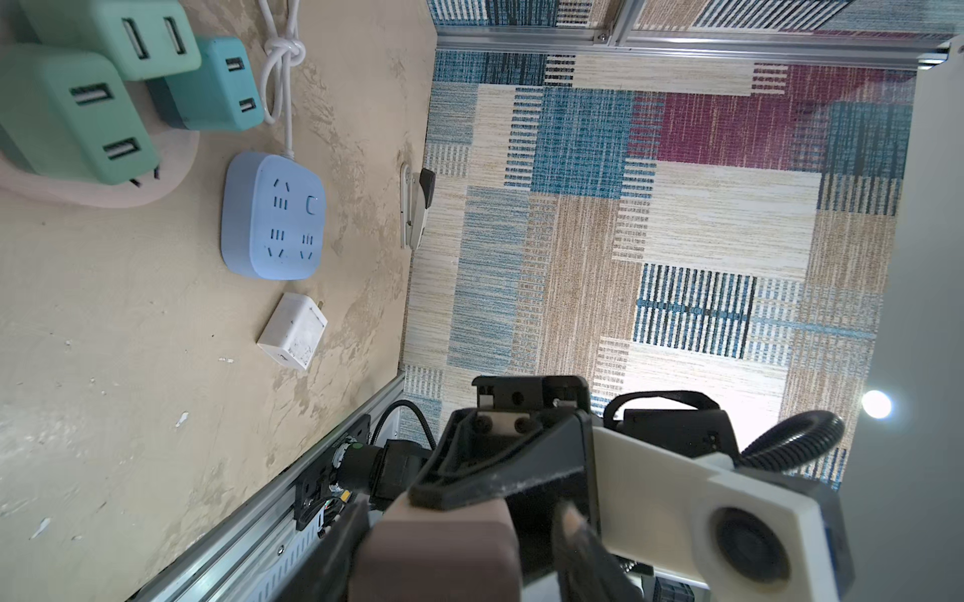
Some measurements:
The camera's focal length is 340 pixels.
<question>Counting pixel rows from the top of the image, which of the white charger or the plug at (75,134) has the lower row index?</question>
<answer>the plug</answer>
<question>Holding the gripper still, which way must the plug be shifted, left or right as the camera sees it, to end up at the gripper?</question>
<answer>right</answer>
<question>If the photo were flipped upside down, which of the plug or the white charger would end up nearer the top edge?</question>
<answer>the white charger</answer>
